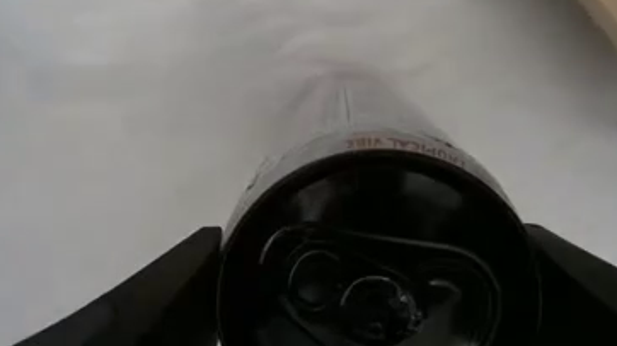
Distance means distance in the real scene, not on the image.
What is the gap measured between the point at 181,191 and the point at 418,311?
17.0 cm

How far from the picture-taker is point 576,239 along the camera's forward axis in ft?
0.92

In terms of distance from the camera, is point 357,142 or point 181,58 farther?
point 181,58

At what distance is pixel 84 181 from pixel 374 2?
14.4cm

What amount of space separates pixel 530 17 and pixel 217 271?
0.21 m

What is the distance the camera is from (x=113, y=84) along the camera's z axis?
224 mm

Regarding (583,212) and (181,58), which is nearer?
(181,58)

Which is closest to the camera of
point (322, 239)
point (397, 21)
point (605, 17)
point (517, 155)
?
point (322, 239)

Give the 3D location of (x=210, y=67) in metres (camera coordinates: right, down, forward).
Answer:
(-0.041, -0.044, 0.228)

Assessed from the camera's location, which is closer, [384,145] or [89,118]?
[384,145]

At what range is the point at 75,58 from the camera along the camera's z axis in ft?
0.72

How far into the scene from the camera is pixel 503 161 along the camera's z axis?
26.1 centimetres

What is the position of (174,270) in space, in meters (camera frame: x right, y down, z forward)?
(-0.021, 0.015, 0.085)

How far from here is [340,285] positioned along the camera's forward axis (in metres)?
0.09

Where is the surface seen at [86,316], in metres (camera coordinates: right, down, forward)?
(-0.028, 0.018, 0.069)

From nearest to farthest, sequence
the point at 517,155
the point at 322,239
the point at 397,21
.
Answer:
the point at 322,239 → the point at 397,21 → the point at 517,155

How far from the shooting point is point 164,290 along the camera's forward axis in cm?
7.7

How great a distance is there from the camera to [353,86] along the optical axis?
24.0 cm

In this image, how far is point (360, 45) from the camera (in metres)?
0.24

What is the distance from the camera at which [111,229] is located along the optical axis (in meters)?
0.24

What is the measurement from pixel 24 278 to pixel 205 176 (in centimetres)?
9.1

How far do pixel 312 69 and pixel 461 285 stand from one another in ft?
0.53

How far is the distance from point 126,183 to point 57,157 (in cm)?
3.0
